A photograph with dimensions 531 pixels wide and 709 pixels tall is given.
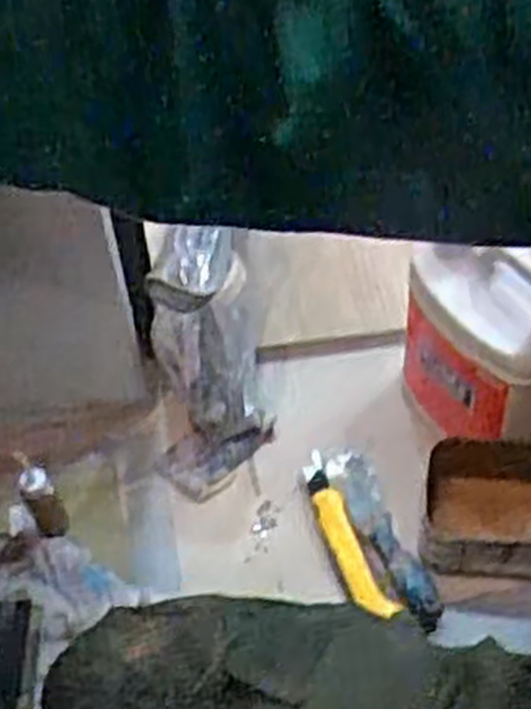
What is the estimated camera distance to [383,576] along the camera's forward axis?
0.934 meters

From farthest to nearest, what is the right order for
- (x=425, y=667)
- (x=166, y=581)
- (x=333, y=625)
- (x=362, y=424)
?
(x=362, y=424), (x=166, y=581), (x=333, y=625), (x=425, y=667)

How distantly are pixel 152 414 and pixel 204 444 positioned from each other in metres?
0.070

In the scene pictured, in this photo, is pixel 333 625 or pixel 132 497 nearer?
pixel 333 625

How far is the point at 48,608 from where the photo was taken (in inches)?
36.93

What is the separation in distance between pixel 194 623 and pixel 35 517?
374 mm

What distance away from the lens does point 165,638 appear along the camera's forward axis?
0.662 meters

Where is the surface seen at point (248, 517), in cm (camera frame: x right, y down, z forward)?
(-1.7, 16.5, 101.3)

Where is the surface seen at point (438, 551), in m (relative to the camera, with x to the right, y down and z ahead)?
(0.160, 0.183, 0.916)

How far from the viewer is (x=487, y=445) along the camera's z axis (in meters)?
0.957

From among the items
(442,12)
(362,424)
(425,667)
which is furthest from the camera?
(362,424)

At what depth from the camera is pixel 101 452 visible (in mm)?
1077

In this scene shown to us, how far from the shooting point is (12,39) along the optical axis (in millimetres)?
325

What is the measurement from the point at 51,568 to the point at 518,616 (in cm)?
44.2

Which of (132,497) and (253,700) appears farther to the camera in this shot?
(132,497)

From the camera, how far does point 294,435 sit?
1.057m

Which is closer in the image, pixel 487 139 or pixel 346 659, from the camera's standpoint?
pixel 487 139

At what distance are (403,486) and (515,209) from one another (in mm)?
673

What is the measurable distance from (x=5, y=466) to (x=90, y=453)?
84mm

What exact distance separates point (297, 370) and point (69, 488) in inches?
10.66

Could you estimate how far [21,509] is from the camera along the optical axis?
0.998m

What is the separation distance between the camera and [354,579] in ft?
3.081

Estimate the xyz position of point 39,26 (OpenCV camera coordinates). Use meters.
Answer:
(-0.066, -0.096, 0.324)
